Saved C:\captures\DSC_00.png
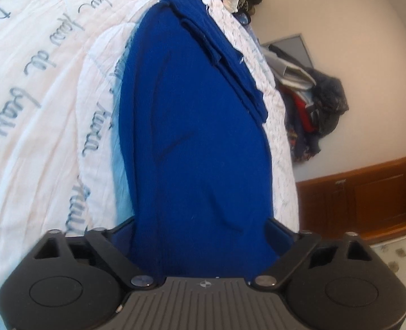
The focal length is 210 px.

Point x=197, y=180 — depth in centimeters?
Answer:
22.5
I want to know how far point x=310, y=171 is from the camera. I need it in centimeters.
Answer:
229.2
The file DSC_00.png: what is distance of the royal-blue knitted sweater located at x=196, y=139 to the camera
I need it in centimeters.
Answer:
24.4
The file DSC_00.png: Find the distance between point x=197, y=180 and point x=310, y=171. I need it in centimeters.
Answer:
243.9
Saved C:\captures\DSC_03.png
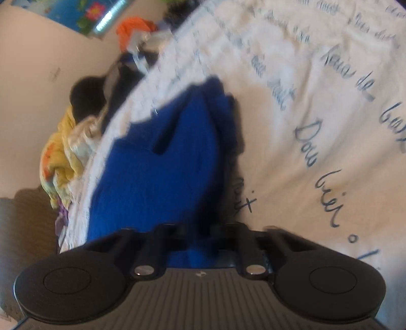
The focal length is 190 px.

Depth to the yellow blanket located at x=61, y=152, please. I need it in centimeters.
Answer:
83.3
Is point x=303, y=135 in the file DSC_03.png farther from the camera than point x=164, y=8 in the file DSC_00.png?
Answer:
No.
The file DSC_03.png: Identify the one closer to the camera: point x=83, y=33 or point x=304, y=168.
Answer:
point x=304, y=168
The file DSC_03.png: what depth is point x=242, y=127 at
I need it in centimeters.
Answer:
16.5
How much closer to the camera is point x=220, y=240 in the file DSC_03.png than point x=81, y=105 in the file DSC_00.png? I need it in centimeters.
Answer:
3.7
